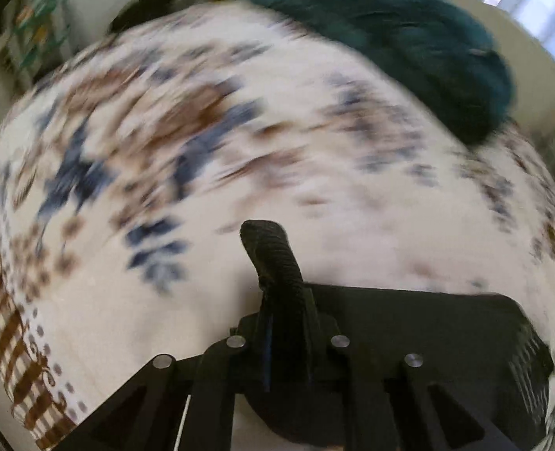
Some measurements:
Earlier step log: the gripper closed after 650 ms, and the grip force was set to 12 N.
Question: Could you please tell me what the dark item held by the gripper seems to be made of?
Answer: It seems to be made of soft fabric.

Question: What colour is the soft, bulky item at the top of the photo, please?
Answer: It is a dark teal colour.

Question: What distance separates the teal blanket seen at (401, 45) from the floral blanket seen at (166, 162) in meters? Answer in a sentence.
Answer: I get 0.492 m.

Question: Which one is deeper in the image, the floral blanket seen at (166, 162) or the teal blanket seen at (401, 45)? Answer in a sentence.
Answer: It would be the teal blanket.

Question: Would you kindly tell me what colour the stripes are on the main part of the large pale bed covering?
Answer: The main part of the bed covering isn't striped; it has a floral pattern.

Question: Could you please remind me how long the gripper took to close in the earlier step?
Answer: 650 ms

